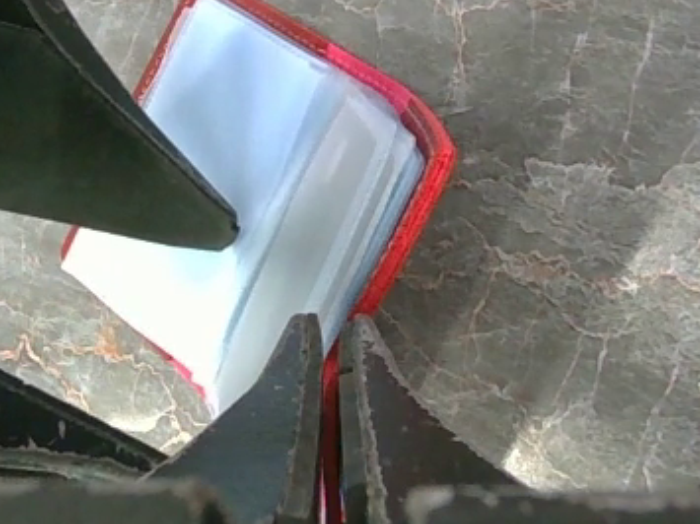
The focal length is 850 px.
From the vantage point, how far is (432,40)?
20.9 cm

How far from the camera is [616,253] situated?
0.589ft

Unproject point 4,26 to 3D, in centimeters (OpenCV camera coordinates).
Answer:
(-7.2, -4.9, 17.6)

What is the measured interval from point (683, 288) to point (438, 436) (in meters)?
0.10

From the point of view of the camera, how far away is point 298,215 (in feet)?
0.70

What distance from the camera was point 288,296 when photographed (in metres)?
0.21

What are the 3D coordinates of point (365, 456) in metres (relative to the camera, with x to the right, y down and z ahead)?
(0.002, 0.019, 0.086)

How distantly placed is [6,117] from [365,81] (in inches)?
3.33

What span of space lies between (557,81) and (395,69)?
0.144 ft

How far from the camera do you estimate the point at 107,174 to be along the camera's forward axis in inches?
8.20

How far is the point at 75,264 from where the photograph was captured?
10.74 inches

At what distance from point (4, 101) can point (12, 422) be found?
0.280ft

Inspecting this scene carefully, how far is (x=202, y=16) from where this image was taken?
0.24m

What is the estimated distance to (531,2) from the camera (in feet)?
0.64

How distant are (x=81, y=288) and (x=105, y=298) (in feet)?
0.08

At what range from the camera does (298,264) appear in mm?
211

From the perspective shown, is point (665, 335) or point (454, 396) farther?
point (454, 396)

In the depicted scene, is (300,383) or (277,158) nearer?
(300,383)

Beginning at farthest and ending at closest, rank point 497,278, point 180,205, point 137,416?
point 137,416, point 180,205, point 497,278

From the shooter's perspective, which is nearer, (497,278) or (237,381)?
(497,278)

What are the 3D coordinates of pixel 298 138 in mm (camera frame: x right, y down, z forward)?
(-13, -32, 217)

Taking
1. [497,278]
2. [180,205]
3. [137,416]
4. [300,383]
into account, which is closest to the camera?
[300,383]

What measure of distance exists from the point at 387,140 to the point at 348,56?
35 mm
